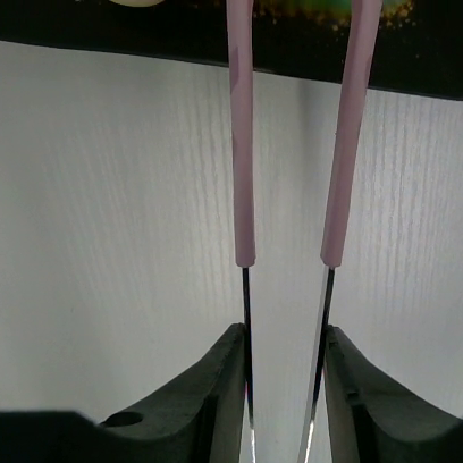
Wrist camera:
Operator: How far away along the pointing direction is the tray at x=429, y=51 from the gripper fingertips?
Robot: 8.2 cm
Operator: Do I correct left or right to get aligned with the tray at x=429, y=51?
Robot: right
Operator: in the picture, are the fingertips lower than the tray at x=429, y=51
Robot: yes
